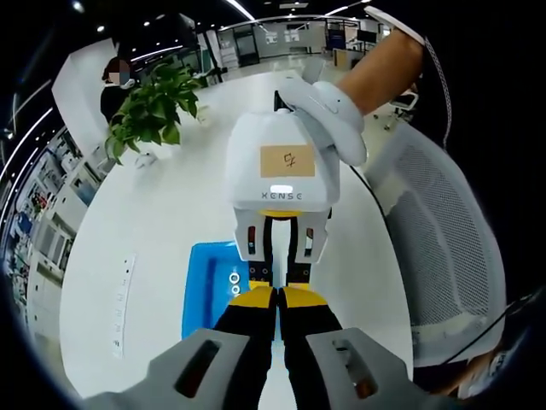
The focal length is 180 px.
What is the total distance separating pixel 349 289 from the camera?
0.811 feet

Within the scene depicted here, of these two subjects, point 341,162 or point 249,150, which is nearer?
point 249,150

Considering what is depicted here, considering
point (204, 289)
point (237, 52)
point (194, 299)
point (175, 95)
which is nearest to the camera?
point (194, 299)

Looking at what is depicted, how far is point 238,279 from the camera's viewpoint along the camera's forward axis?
0.281m

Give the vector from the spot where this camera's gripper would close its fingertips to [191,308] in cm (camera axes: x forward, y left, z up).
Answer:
(10.7, 13.5, -10.0)

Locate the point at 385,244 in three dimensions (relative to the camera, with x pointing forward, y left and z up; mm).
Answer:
(280, -197, -71)

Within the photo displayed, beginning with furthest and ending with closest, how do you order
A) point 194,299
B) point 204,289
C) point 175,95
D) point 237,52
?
1. point 237,52
2. point 175,95
3. point 204,289
4. point 194,299

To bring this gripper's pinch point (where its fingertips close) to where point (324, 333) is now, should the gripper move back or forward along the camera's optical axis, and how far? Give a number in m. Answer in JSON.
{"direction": "back", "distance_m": 0.059}

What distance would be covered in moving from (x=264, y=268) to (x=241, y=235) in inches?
1.50

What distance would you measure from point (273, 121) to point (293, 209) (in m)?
0.045

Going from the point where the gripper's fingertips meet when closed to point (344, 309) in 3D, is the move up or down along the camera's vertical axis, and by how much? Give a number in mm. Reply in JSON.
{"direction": "down", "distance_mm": 101}

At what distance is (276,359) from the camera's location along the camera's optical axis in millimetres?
195

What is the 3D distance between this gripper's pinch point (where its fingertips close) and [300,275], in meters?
0.050

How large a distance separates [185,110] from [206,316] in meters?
0.585

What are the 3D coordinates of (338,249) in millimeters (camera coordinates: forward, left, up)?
(293, -106, -76)

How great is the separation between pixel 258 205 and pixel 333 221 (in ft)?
0.889

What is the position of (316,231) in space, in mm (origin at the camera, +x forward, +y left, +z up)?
(154, -35, -23)

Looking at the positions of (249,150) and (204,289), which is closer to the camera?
(249,150)

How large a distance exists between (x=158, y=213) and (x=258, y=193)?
45.4 centimetres

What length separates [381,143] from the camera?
1.604 m

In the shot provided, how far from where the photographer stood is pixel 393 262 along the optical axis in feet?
0.842

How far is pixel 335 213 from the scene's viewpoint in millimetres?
338

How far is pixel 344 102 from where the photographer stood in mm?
70

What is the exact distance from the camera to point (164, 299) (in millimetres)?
269

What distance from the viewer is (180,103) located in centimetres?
45.7

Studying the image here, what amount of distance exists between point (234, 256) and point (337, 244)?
0.598ft
